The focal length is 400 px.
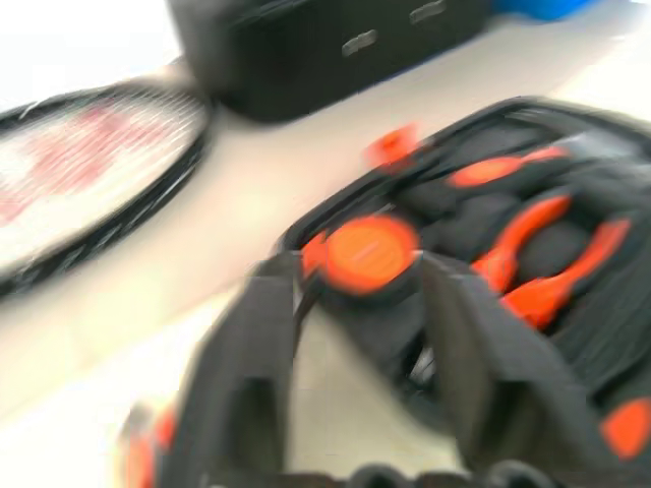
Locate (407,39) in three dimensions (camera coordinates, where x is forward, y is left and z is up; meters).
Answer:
(0.412, -0.083, 0.214)

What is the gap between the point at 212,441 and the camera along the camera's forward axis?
6.6 centimetres

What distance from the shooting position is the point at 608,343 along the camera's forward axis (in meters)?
0.172

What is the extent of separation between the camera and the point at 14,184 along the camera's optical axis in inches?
13.83

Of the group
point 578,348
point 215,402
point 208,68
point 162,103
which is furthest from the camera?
point 162,103

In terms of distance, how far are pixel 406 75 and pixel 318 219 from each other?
28.2 centimetres

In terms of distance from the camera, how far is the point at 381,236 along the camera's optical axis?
0.219 meters

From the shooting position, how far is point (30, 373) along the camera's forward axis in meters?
0.220

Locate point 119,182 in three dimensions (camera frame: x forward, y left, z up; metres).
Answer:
(0.337, 0.174, 0.054)

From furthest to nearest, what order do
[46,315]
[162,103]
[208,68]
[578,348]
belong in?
[162,103]
[208,68]
[46,315]
[578,348]

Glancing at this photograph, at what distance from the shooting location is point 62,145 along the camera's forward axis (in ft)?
1.281

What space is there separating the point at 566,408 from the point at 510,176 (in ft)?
0.684

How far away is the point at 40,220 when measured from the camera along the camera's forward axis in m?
0.312

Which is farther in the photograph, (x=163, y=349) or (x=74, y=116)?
(x=74, y=116)

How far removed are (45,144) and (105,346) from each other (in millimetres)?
277

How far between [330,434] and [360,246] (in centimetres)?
9.3

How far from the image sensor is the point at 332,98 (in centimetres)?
38.7

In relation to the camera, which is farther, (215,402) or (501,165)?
(501,165)

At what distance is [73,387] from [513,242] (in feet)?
0.812

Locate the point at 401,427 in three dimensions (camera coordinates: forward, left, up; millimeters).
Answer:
(173, -32, -79)

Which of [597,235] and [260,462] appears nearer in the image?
[260,462]

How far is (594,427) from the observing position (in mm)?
66

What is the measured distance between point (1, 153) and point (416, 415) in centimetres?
45.5
